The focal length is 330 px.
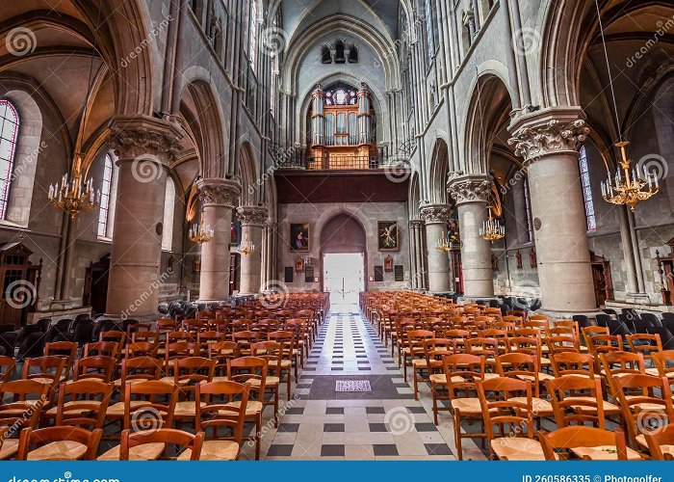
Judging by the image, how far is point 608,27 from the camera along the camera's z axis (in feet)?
34.7

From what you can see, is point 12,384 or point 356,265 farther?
point 356,265

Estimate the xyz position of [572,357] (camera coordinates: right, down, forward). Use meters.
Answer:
(2.80, 1.38, 3.94)

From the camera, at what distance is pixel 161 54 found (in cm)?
881

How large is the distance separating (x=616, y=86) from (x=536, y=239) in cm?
1112

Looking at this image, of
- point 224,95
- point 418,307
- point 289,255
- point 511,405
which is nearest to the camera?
point 511,405

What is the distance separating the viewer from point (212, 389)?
2939 mm

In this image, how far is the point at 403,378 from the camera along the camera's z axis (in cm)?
615

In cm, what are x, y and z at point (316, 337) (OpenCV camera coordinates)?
(-67, 314, 1074)

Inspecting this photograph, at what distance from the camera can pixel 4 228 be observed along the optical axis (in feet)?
38.4

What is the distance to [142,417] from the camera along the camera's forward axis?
302 centimetres

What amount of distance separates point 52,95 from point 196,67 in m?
7.62

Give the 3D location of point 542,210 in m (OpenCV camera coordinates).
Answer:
(4.88, -0.72, 7.86)

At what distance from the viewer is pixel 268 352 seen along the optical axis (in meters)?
5.75

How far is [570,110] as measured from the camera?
761cm

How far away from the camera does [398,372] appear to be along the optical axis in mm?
6555

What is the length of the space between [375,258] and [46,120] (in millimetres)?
19345

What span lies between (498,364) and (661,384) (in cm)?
130

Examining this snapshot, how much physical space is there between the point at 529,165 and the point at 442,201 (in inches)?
376

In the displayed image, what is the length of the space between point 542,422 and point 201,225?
469 inches

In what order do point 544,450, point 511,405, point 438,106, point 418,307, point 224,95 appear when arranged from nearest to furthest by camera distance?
point 544,450
point 511,405
point 418,307
point 224,95
point 438,106

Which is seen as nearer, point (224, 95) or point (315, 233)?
point (224, 95)
